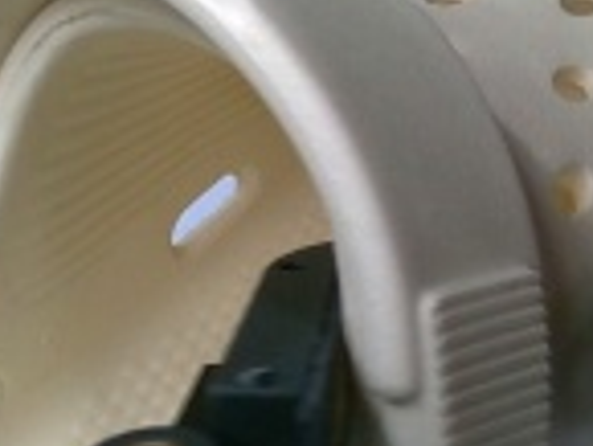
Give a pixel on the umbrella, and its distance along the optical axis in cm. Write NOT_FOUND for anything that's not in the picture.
NOT_FOUND
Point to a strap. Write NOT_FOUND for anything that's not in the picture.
[476, 431]
